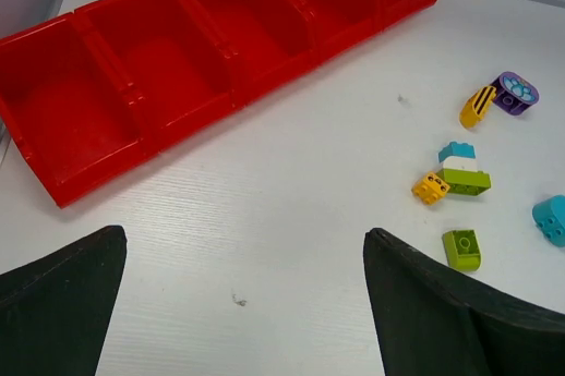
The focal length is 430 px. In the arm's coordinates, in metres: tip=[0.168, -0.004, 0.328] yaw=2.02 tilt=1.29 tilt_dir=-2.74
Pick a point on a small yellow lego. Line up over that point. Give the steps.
Small yellow lego: at (430, 188)
Spot straight below the gripper: (201, 322)
Gap right in the picture ≈ 0.263 m
Gap up in the picture ≈ 0.156 m
Picture right, in the arm's axes = (cos(yaw), sin(yaw)) = (cos(2.02), sin(2.02)) = (-0.434, 0.901)
Picture up, in the arm's axes = (-sin(yaw), cos(yaw)) = (-0.901, -0.434)
Move = gap right × picture right + gap up × picture up = 0.263 × (-0.434, 0.901) + 0.156 × (-0.901, -0.434) = (-0.255, 0.169) m
Target = tip + move = (0.168, -0.004) + (-0.255, 0.169) = (-0.087, 0.165) m
Length of the move = √((-0.255)² + 0.169²) = 0.306 m
Lined up before the move (within 0.02 m)? 0.306 ≥ 0.02, so no
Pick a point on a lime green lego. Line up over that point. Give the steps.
Lime green lego: at (464, 256)
Spot straight below the gripper: (201, 322)
Gap right in the picture ≈ 0.299 m
Gap up in the picture ≈ 0.076 m
Picture right, in the arm's axes = (cos(yaw), sin(yaw)) = (cos(2.02), sin(2.02)) = (-0.434, 0.901)
Picture up, in the arm's axes = (-sin(yaw), cos(yaw)) = (-0.901, -0.434)
Move = gap right × picture right + gap up × picture up = 0.299 × (-0.434, 0.901) + 0.076 × (-0.901, -0.434) = (-0.198, 0.236) m
Target = tip + move = (0.168, -0.004) + (-0.198, 0.236) = (-0.030, 0.232) m
Length of the move = √((-0.198)² + 0.236²) = 0.308 m
Lined up before the move (within 0.02 m)? 0.308 ≥ 0.02, so no
